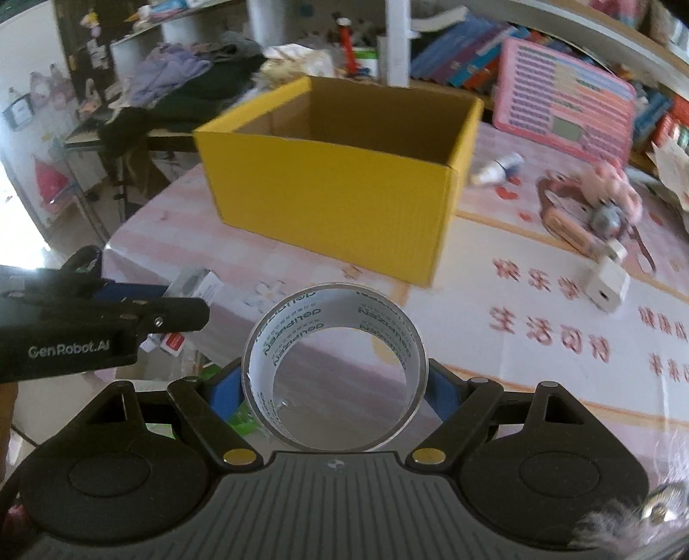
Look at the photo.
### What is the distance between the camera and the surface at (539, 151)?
47.5 cm

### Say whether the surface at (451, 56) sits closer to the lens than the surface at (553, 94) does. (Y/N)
N

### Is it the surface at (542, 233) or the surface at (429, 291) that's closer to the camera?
the surface at (429, 291)

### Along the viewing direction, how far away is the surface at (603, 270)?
24.6 cm

